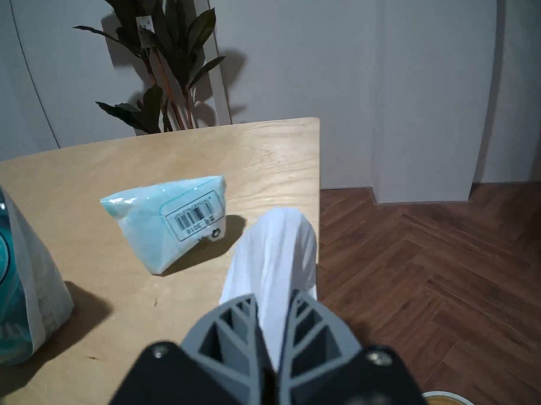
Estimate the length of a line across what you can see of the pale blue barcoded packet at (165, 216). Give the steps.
Physical size: about 7.4 cm
Edges: (126, 239), (224, 182)
Apparent size = sqrt((224 - 126)^2 + (239 - 182)^2) = 113 px
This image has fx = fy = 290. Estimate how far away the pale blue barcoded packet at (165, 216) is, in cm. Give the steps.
Distance from the camera = focal length * physical size / apparent size = 290 * 7.4 / 113 = 19.0 cm
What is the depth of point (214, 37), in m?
1.38
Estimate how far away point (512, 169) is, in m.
1.50
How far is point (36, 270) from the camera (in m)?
0.14
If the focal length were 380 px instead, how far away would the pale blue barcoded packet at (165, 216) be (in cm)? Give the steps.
Distance from the camera = focal length * physical size / apparent size = 380 * 7.4 / 113 = 24.9 cm
